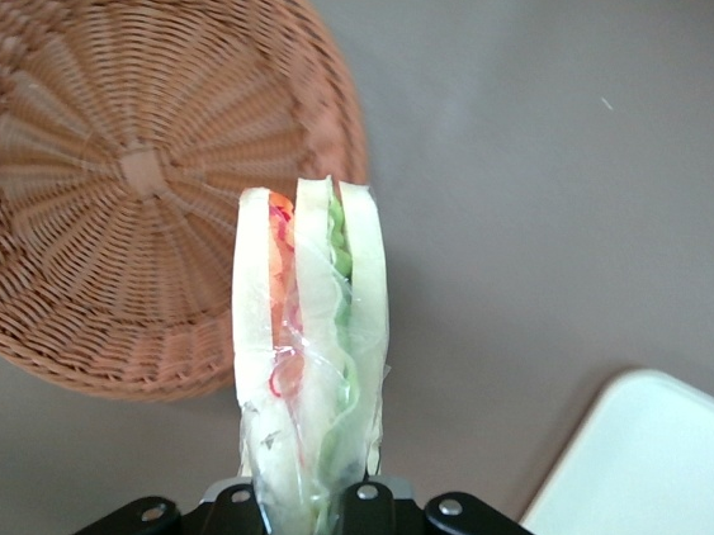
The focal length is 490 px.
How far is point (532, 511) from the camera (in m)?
0.39
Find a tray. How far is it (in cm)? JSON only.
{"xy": [663, 482], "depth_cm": 37.8}
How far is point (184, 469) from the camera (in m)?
0.39
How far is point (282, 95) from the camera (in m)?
0.33
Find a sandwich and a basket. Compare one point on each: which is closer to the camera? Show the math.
Sandwich: at (312, 342), depth ~ 12.8 cm
Basket: at (129, 179), depth ~ 34.5 cm
Depths: 12.8 < 34.5
Closer: sandwich
